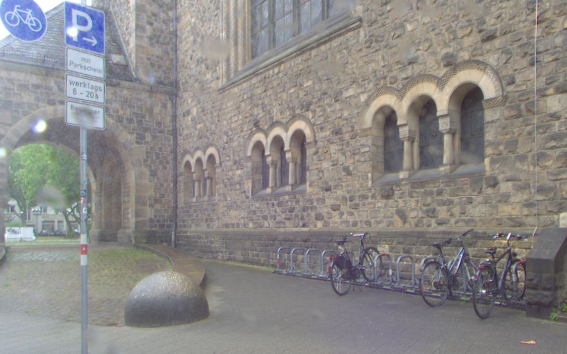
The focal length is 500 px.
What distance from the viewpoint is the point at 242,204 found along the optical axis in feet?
52.6

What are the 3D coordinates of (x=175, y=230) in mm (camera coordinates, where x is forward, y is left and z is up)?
(20240, 4410, -2117)

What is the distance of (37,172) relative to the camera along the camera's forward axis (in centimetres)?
6844

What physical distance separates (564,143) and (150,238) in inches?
615

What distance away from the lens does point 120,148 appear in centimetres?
2013

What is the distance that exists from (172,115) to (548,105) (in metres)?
15.6

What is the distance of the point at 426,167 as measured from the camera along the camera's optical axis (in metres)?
10.5

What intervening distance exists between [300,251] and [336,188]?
2.07 m

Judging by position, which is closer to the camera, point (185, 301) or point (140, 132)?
point (185, 301)

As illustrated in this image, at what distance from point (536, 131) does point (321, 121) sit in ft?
18.8

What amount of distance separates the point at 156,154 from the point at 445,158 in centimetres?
1337

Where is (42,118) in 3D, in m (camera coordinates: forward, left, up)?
(17.99, 8.62, 2.00)

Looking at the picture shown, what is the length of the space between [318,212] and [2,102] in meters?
12.0

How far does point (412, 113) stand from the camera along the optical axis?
1059cm

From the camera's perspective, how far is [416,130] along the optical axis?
1059cm

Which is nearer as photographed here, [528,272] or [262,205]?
[528,272]

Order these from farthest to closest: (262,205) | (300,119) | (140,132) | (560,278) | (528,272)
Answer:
1. (140,132)
2. (262,205)
3. (300,119)
4. (528,272)
5. (560,278)

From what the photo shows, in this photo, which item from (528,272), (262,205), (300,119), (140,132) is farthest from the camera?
(140,132)

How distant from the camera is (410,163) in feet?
34.6

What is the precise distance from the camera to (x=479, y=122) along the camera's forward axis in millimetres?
9486

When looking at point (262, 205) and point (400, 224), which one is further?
point (262, 205)

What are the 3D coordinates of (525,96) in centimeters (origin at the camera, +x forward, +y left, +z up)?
(837, -404, 129)

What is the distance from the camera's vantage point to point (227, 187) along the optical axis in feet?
55.8
